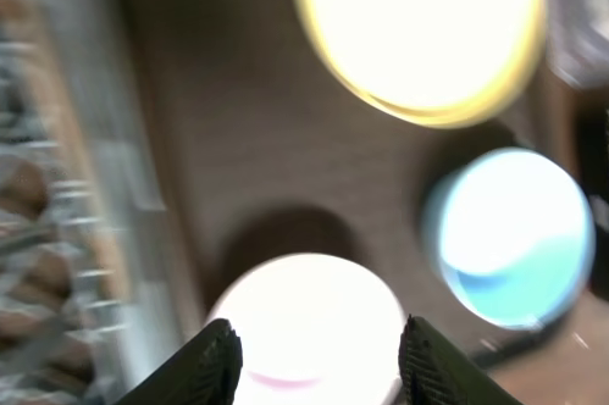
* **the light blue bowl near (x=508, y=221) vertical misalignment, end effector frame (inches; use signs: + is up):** -3
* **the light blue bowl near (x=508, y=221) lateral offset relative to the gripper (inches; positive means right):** +6
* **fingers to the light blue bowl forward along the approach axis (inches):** 8
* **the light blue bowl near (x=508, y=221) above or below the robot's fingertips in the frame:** above
